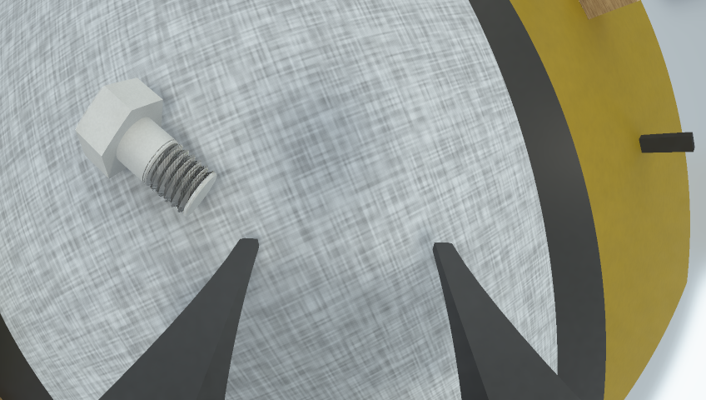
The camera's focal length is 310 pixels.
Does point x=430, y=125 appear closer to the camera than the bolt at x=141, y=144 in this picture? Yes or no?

no

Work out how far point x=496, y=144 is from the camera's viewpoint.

15 cm

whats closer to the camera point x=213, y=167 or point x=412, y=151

point x=213, y=167

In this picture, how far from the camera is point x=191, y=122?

11 cm

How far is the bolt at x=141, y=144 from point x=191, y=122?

3 cm

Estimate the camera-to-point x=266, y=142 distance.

12 cm

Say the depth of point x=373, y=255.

14 cm

